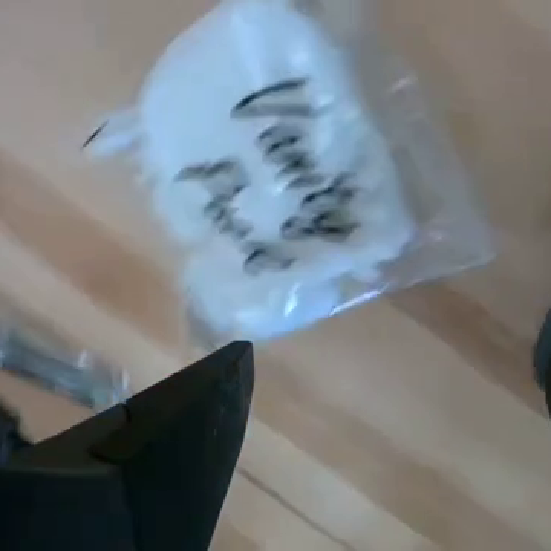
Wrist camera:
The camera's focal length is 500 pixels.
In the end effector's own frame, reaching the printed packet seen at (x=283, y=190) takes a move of 2.8 cm to the left, 3.2 cm up and 2.9 cm forward.
